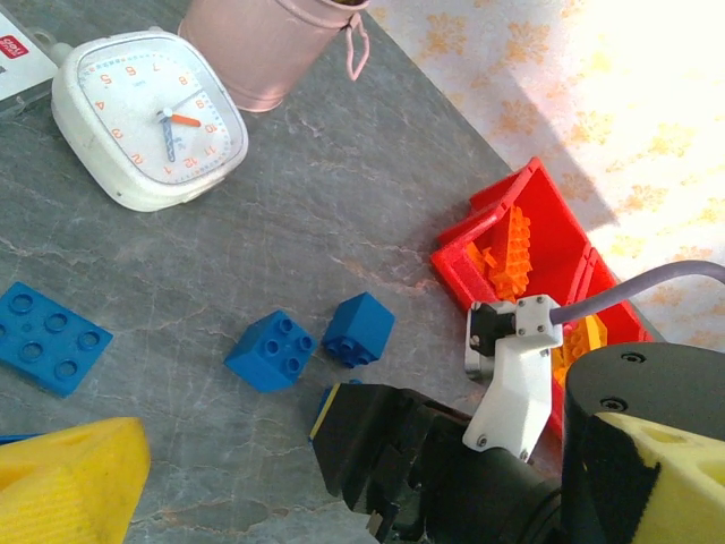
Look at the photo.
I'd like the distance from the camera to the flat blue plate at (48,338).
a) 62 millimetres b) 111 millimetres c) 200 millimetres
c
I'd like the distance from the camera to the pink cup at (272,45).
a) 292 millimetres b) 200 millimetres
a
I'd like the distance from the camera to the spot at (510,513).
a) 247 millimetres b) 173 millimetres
b
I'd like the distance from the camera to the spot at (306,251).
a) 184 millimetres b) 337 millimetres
b
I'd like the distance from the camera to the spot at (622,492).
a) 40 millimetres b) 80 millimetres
b
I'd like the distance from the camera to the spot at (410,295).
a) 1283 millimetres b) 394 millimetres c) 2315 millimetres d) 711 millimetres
b
